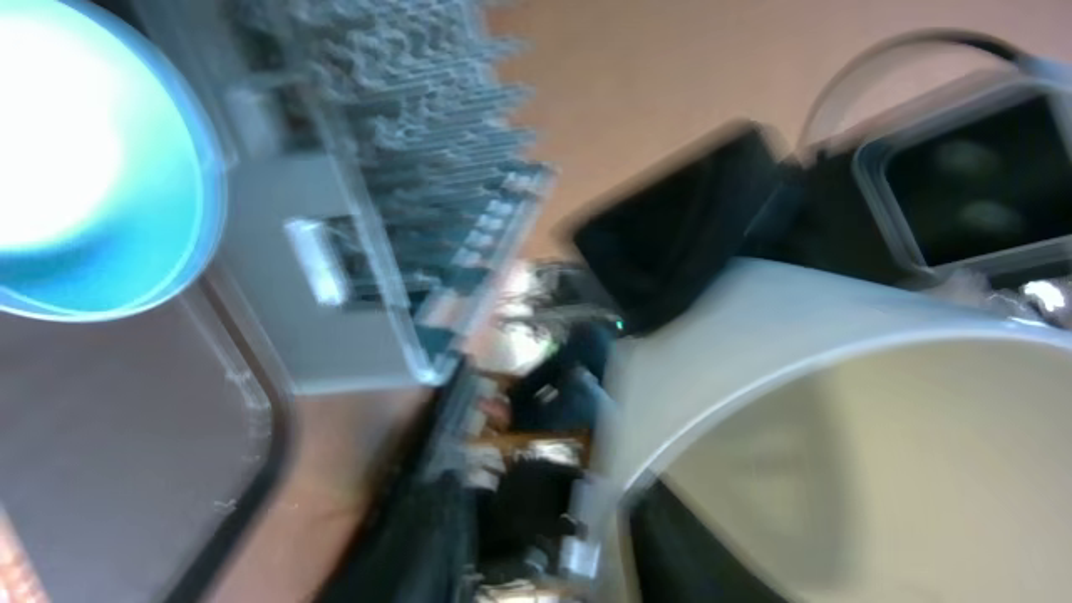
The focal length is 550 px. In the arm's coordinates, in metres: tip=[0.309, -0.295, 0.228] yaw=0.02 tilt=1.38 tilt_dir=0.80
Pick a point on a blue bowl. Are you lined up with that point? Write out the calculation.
Blue bowl: pixel (113, 185)
Where the gripper would land, going straight down: left of the image
Offset right in the image ≈ 0.064 m
Offset up in the image ≈ 0.128 m
Image right, in the arm's axes = (cos(yaw), sin(yaw)) = (cos(0.02), sin(0.02)) = (1.000, 0.020)
Image up, in the arm's axes = (-sin(yaw), cos(yaw)) = (-0.020, 1.000)
Move = offset right × image right + offset up × image up = 0.064 × (1.000, 0.020) + 0.128 × (-0.020, 1.000) = (0.061, 0.129) m
Target = tip + move = (0.309, -0.295) + (0.061, 0.129) = (0.370, -0.166) m
Length of the move = √(0.061² + 0.129²) = 0.143 m
Lined up (within 0.02 m)? 0.143 ≥ 0.02, so no
